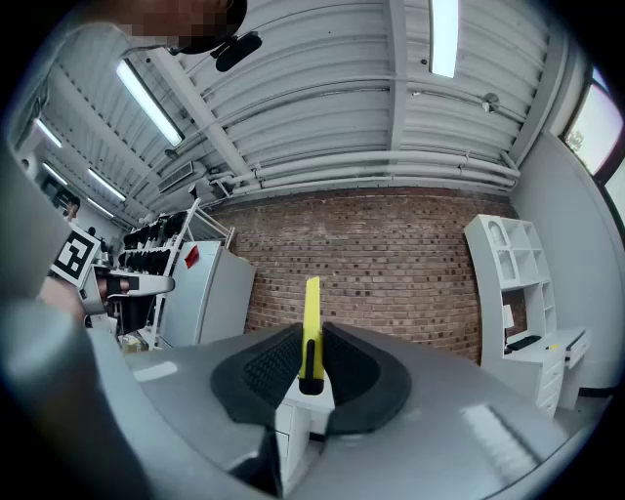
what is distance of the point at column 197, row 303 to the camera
81.1 cm or so.

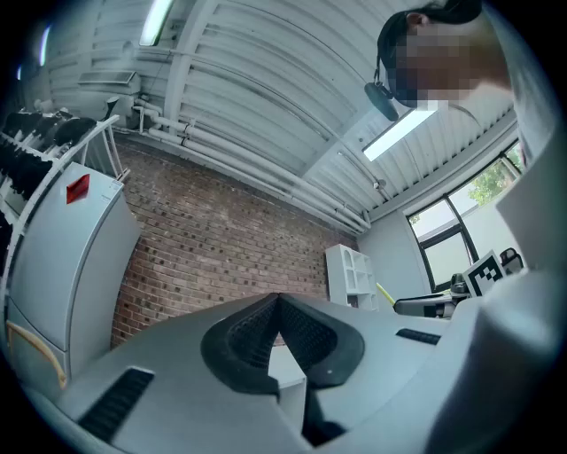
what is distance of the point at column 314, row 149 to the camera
166.2 cm or so.

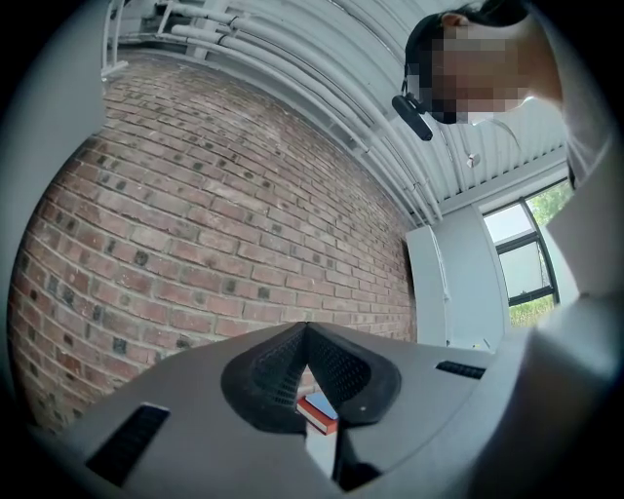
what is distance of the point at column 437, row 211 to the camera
178.1 cm or so.

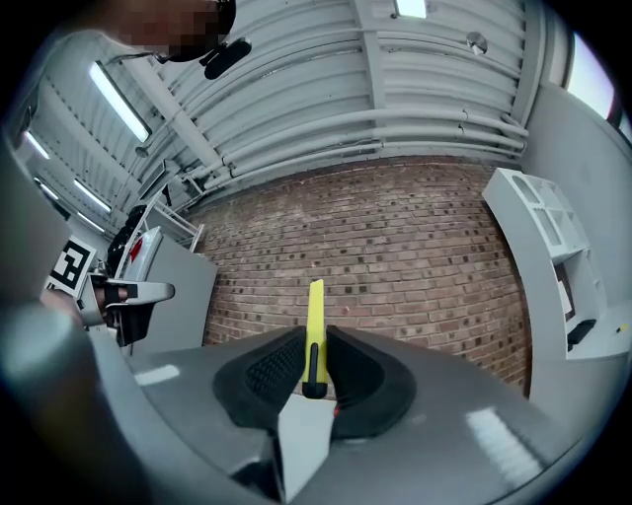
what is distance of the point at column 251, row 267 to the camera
105.9 cm or so.

